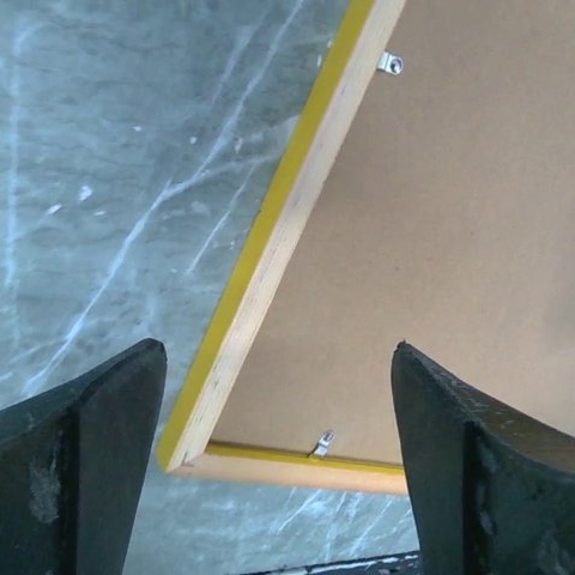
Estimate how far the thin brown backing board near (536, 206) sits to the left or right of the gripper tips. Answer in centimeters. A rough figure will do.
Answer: Around 15 centimeters to the right.
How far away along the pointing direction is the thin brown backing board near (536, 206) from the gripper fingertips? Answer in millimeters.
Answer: Looks like 155 millimeters.
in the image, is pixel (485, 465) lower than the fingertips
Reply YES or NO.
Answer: YES.
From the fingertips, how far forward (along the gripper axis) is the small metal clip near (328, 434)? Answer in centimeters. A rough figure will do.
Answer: The small metal clip near (328, 434) is 4 centimeters ahead.
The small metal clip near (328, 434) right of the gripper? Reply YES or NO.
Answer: YES
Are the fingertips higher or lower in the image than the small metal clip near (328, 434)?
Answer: In the image, the fingertips appear higher than the small metal clip near (328, 434).
